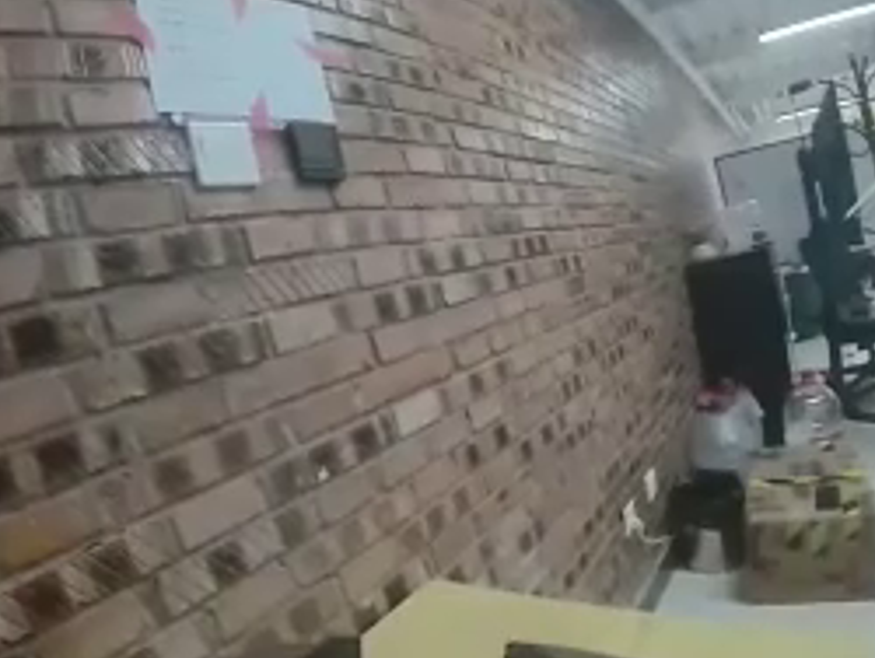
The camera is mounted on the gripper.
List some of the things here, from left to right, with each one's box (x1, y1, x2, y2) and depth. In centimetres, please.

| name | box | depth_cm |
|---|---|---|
| white paper sheet | [186, 119, 262, 189] | 61.3 |
| whiteboard | [714, 140, 812, 266] | 310.8 |

